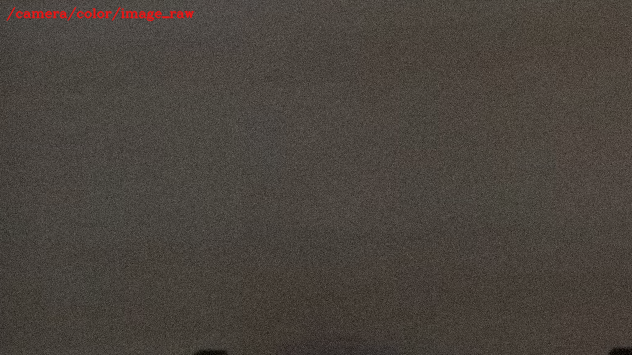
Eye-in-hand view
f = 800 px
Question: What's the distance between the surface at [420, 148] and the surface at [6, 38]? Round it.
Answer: Approximately 11 cm

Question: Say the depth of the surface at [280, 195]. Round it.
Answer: Approximately 21 cm

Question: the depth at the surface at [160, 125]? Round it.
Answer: Approximately 21 cm

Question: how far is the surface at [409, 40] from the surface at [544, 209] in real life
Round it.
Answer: Approximately 6 cm

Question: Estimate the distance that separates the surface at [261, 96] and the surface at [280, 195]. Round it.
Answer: Approximately 3 cm

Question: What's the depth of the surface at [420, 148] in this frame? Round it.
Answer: Approximately 22 cm

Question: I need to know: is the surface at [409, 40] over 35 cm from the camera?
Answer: No

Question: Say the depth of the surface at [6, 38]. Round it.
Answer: Approximately 21 cm

